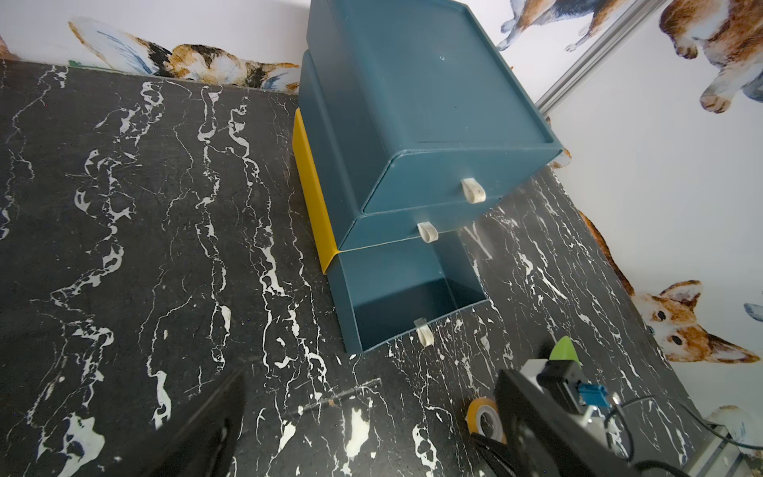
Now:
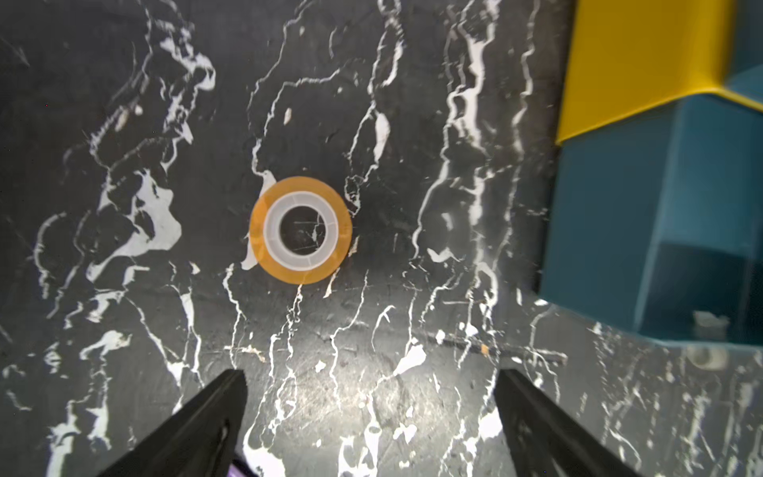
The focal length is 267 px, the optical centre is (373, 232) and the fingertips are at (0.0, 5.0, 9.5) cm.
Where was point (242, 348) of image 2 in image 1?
out of view
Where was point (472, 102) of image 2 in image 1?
[273, 275]
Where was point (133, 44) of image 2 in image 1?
[53, 343]
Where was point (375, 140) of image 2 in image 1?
[224, 320]
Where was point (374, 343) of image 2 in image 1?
[259, 438]
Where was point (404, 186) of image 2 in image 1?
[249, 336]
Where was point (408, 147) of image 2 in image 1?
[245, 314]
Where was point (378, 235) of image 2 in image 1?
[241, 371]
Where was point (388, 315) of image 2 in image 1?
[262, 415]
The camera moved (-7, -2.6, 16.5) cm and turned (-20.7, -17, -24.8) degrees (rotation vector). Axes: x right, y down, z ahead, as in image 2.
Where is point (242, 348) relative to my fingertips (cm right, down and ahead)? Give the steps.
In image 1: out of view, so can't triangulate
Depth ≈ 14.7 cm
Right of the camera ≈ -7.2 cm
Down from the camera ≈ 6.0 cm
From the fingertips = (right, down, depth) - fingertips = (-7.2, 6.0, 14.7) - (0.0, 5.0, 9.5) = (-7.2, 1.0, 5.2) cm
Between the fingers? no
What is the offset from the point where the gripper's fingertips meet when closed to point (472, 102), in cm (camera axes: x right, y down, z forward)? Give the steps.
In image 1: (273, 275)
Lens distortion: small
Corrected for the turn = (273, 275) rotated by (20.7, 17, 24.8) degrees = (366, 152)
Parallax in x = 366 - 472 = -106 px
Pixels from centre = 366 - 373 = -7 px
Depth = (focal length · move right - pixels from centre · move ahead) / parallax = (267 · (-7) - (-7) · 16.5) / (-106) = (-1869 - (-115.5)) / (-106) = -1753.5 / (-106) = 16.5 cm
Right of the camera ≈ 6.1 cm
Down from the camera ≈ -7.6 cm
From the fingertips = (right, down, depth) - fingertips = (6.1, -7.6, 16.5) - (0.0, 5.0, 9.5) = (6.1, -12.6, 7.0) cm
Between the fingers? no
